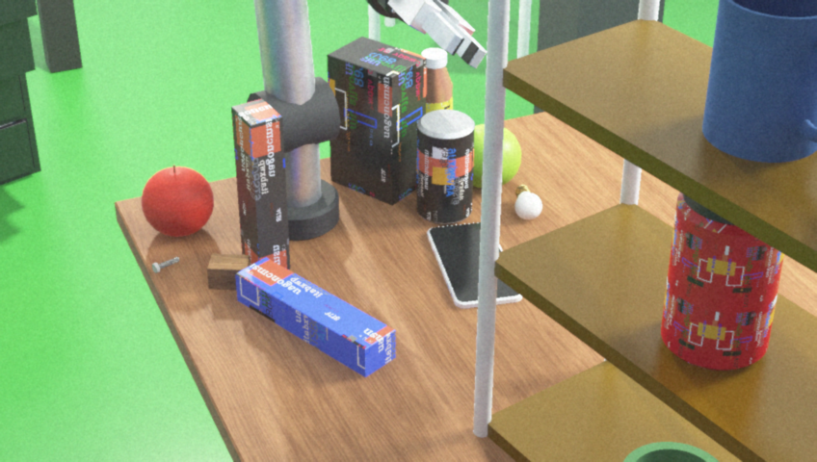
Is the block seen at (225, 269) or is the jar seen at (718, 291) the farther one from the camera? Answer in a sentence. In this photo, of the block seen at (225, 269) and the jar seen at (718, 291), the more distant one is the block.
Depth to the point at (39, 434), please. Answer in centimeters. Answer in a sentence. From the viewpoint of this photo, the point at (39, 434) is 249 centimetres away.
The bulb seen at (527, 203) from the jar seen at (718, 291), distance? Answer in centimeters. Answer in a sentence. The 3D distance between the bulb seen at (527, 203) and the jar seen at (718, 291) comes to 60 centimetres.
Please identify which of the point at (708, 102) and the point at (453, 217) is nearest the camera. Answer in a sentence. Comparing the point at (708, 102) and the point at (453, 217), the smaller distance from the camera belongs to the point at (708, 102).
